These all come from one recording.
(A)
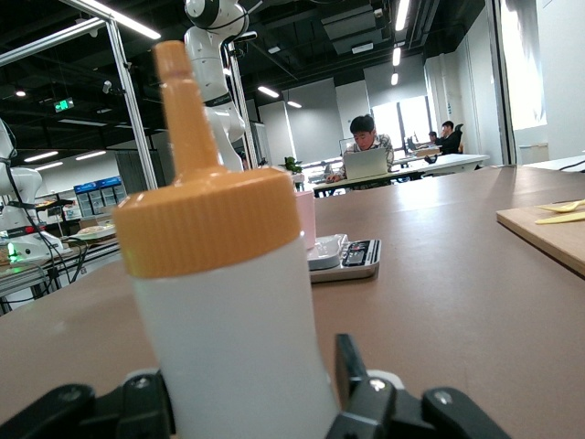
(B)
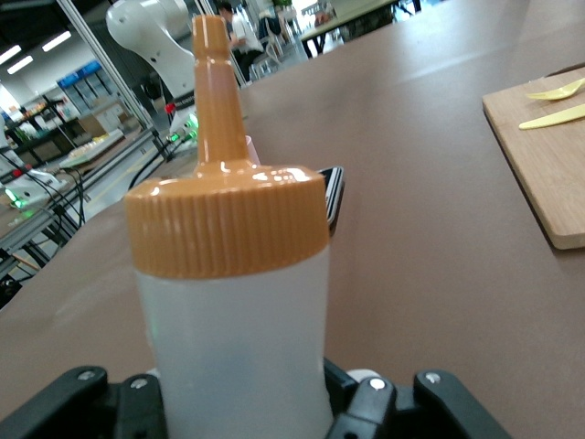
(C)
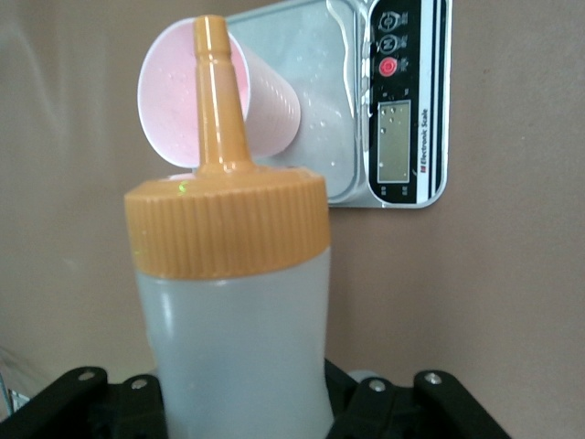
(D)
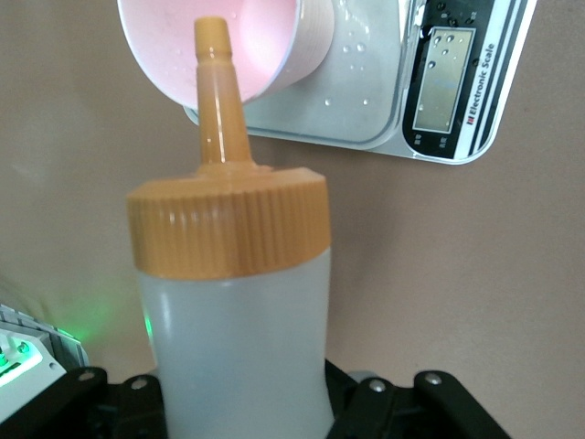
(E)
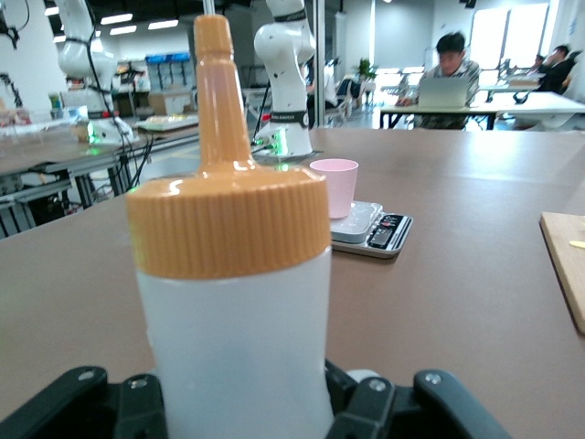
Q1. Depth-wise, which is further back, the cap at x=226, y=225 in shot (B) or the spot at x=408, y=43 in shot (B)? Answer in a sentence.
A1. For the cap at x=226, y=225 in shot (B) versus the spot at x=408, y=43 in shot (B), the deeper object is the spot at x=408, y=43 in shot (B).

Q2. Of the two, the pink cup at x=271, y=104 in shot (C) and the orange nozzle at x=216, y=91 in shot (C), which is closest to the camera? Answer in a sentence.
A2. Comparing the pink cup at x=271, y=104 in shot (C) and the orange nozzle at x=216, y=91 in shot (C), the smaller distance from the camera belongs to the orange nozzle.

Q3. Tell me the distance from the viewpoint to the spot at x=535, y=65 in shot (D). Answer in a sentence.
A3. The spot at x=535, y=65 in shot (D) lies at roughly 0.196 metres from the camera.

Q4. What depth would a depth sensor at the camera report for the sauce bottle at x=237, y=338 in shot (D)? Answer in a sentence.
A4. Relative to the camera, the sauce bottle at x=237, y=338 in shot (D) sits at a depth of 0.084 metres.

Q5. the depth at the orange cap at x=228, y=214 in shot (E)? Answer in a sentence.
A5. From the lens, the orange cap at x=228, y=214 in shot (E) is about 0.074 metres away.

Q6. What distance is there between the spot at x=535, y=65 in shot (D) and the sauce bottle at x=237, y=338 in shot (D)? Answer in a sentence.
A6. Measured point to point, the spot at x=535, y=65 in shot (D) and the sauce bottle at x=237, y=338 in shot (D) are 0.218 metres apart.

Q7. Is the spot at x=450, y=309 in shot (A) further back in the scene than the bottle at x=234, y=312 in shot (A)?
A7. Yes

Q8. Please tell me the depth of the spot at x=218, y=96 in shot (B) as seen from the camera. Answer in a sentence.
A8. The distance from the camera to the spot at x=218, y=96 in shot (B) comes out to 0.089 metres.

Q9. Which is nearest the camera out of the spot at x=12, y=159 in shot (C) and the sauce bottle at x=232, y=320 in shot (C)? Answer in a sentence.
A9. Of the spot at x=12, y=159 in shot (C) and the sauce bottle at x=232, y=320 in shot (C), the camera is closer to the sauce bottle at x=232, y=320 in shot (C).

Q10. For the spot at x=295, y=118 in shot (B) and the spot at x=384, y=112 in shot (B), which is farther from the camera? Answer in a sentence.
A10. Of the spot at x=295, y=118 in shot (B) and the spot at x=384, y=112 in shot (B), the one with the larger depth is the spot at x=295, y=118 in shot (B).

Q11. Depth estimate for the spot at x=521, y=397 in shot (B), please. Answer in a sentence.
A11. Relative to the camera, the spot at x=521, y=397 in shot (B) sits at a depth of 0.213 metres.

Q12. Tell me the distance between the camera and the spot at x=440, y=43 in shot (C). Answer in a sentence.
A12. In camera coordinates, the spot at x=440, y=43 in shot (C) has a depth of 0.224 metres.

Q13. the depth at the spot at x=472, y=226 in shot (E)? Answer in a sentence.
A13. Seen from the camera, the spot at x=472, y=226 in shot (E) lies at a depth of 0.612 metres.

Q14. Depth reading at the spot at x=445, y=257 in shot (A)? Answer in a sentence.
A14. Relative to the camera, the spot at x=445, y=257 in shot (A) sits at a depth of 0.487 metres.

